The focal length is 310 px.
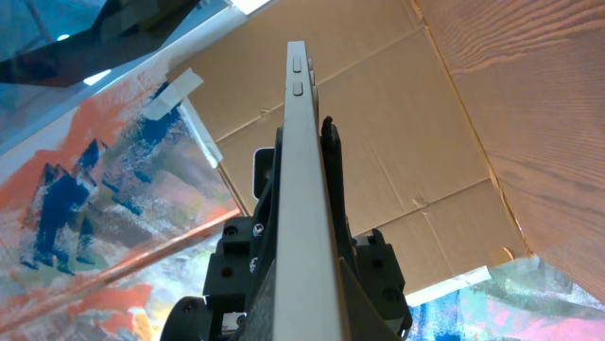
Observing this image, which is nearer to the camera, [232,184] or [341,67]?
[341,67]

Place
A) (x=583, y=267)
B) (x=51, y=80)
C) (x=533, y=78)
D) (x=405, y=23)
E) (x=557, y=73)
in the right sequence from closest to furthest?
1. (x=557, y=73)
2. (x=533, y=78)
3. (x=583, y=267)
4. (x=405, y=23)
5. (x=51, y=80)

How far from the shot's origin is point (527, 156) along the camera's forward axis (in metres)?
0.516

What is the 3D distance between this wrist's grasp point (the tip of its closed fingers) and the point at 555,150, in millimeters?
497

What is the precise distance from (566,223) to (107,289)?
3.714 feet

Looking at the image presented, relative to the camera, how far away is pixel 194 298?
22.4 cm

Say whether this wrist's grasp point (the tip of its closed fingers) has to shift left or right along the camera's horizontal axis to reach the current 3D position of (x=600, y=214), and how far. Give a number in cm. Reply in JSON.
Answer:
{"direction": "right", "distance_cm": 39.9}

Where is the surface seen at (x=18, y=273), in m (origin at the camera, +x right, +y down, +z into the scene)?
(-0.877, 0.325, 0.949)

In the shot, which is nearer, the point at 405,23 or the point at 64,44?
the point at 405,23

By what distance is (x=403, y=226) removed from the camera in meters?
0.763

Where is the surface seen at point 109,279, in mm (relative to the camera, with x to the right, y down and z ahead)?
(-568, 331, 907)

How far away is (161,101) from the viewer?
0.779 m

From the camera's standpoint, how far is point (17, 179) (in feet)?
2.925

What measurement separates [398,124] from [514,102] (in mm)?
260

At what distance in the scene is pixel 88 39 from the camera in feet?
2.416

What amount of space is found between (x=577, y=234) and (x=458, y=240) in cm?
28.2

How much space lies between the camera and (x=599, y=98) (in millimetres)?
315

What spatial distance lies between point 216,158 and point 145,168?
209mm

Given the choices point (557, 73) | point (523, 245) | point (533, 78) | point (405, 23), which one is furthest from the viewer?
point (523, 245)

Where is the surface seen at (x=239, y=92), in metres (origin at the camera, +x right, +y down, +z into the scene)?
(-0.145, -0.185, 0.744)

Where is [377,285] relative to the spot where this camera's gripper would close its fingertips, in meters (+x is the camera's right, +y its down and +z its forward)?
(0.040, 0.025, 0.063)

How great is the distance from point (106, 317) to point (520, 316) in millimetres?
1174

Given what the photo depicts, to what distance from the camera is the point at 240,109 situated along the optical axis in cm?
75.1

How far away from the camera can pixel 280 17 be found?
70.0cm

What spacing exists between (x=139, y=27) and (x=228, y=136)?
342 millimetres

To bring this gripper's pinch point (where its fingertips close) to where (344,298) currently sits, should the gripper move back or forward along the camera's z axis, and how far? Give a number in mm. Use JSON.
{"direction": "back", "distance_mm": 24}
